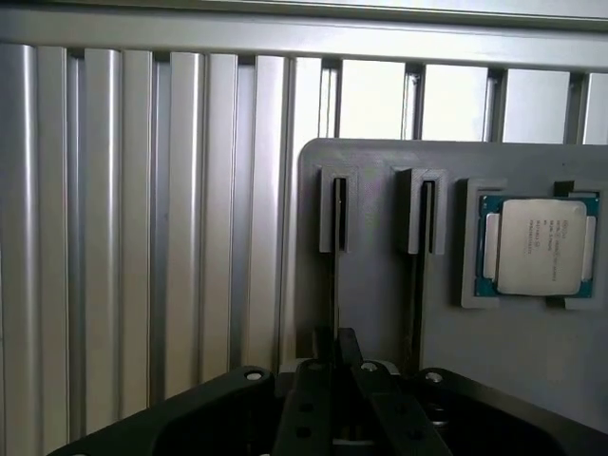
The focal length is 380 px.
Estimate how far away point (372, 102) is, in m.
0.18
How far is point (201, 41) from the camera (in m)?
0.17
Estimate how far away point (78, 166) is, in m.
0.17
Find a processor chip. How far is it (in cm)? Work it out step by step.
Pixel: (537, 239)
Opposite edges: (480, 245), (592, 247)
Apparent span = √((592 - 480)² + (247 - 245)²) = 112 px
Physical span ≈ 5.0 cm
Distance from the camera = focal length · physical span / apparent span = 380 · 5.0 / 112 = 17.0 cm
